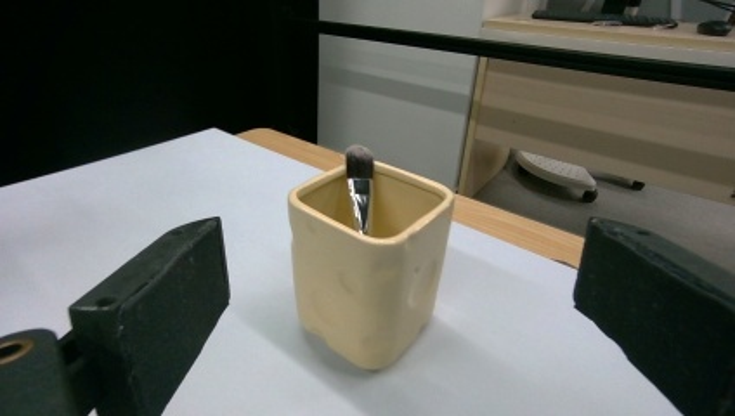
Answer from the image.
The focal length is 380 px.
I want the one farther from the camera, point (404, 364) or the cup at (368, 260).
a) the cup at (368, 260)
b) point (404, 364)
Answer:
b
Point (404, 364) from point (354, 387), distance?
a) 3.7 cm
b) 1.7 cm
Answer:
a
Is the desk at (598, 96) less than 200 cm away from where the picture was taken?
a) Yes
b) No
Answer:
a
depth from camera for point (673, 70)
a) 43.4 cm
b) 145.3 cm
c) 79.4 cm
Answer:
c
